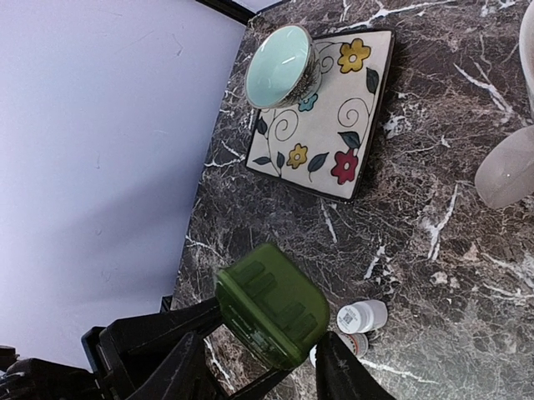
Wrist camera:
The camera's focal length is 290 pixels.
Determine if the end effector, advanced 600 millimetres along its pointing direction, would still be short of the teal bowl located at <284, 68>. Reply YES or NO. NO.
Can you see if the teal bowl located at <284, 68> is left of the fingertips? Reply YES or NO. NO.
